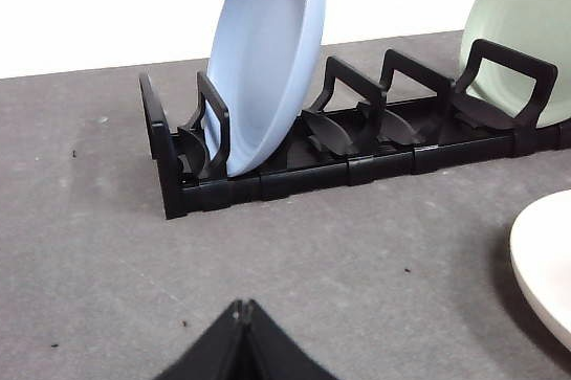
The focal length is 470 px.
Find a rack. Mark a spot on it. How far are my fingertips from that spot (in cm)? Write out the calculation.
Where the fingertips would meet: at (243, 315), depth ~ 13.3 cm
Rack: at (367, 142), depth ~ 39.8 cm
Forward = object depth - fingertip depth = 39.8 - 13.3 = 26.5 cm
Right of the fingertips ~ 10.3 cm
Down from the fingertips ~ -9.1 cm
Straight-line distance = sqrt(forward**2 + right**2 + down**2) = sqrt(26.5**2 + 10.3**2 + (-9.1)**2) = 29.9 cm
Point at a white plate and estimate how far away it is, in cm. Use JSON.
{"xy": [264, 53], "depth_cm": 40.2}
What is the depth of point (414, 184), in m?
0.400
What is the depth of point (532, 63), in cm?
41.9
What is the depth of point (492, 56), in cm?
46.3
